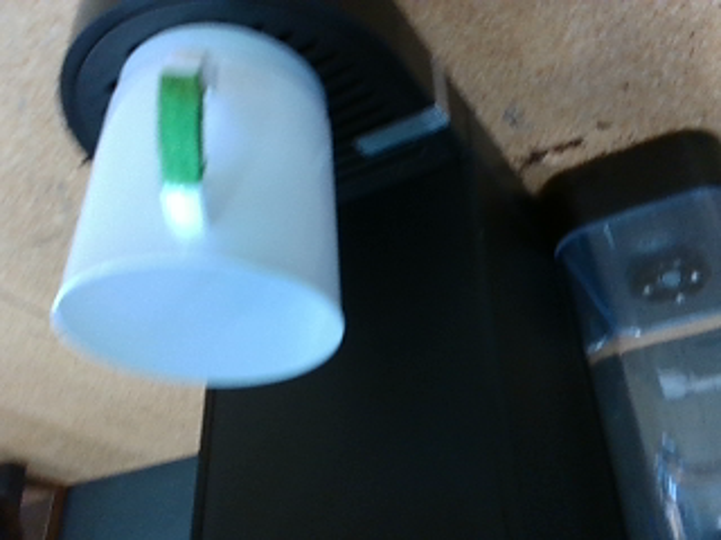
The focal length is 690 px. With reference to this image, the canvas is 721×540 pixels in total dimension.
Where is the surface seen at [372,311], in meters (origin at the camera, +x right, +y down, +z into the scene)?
(0.000, 0.015, 0.236)

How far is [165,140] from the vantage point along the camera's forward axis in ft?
0.441

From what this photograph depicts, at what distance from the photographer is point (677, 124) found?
0.915ft

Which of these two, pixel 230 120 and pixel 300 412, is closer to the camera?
pixel 230 120

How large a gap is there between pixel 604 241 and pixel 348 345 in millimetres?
120

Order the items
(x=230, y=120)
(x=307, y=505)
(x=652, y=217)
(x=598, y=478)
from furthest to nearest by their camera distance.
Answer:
(x=652, y=217) > (x=598, y=478) > (x=307, y=505) > (x=230, y=120)

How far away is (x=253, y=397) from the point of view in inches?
9.72

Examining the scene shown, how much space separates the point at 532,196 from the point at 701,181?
0.068 meters

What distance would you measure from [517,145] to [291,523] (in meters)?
0.171

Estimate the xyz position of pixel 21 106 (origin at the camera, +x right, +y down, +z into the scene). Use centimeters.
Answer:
(-13.2, -6.1, 26.0)

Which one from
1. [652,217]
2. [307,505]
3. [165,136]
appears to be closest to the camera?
[165,136]

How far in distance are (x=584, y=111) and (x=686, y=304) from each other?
0.084 metres

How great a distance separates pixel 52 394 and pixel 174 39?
0.402m

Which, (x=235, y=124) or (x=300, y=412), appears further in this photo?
(x=300, y=412)

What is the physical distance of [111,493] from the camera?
0.693m

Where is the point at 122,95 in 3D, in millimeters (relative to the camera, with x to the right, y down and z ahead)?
(-68, -47, 190)

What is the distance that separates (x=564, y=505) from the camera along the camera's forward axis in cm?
21.0

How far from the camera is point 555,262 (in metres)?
0.298

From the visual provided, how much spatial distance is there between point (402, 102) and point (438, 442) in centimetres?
10.7

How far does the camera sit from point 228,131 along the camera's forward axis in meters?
0.170

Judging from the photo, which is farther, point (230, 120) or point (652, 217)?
point (652, 217)

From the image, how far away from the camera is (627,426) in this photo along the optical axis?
0.840 ft

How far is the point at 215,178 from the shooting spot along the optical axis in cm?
15.9
